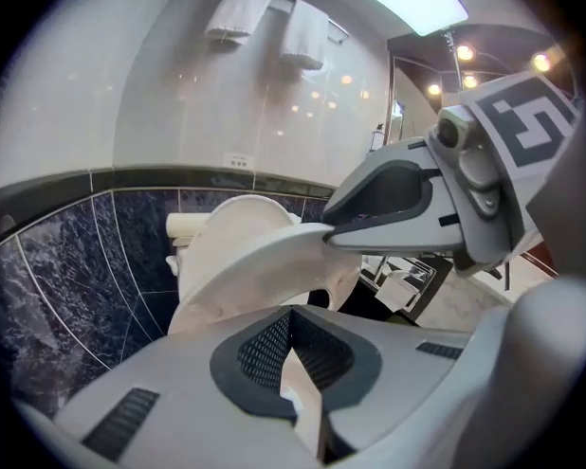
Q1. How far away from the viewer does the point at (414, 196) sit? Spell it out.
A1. Ten centimetres

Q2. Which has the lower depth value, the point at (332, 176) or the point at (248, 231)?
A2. The point at (248, 231)

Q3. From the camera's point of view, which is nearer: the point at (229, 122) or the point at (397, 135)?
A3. The point at (229, 122)

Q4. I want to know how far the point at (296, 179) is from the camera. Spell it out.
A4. Fifty-three centimetres

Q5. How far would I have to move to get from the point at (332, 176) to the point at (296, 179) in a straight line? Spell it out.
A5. Nineteen centimetres

